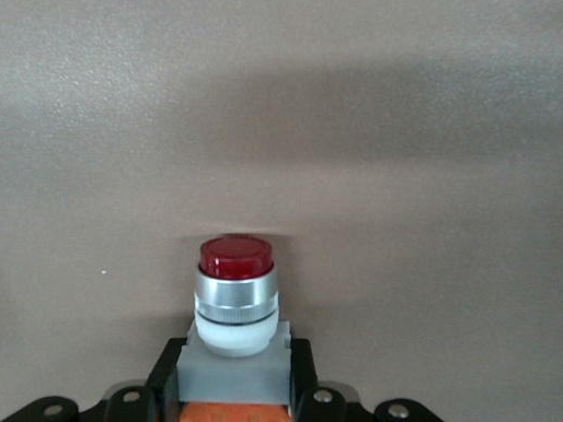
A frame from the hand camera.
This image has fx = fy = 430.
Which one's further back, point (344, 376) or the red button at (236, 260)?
Point (344, 376)
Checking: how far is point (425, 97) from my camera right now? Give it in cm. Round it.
14 cm
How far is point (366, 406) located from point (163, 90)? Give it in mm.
143 mm
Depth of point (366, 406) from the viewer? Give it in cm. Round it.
17 cm
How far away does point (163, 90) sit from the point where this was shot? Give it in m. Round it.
0.14 m
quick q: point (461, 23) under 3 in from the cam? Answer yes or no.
No
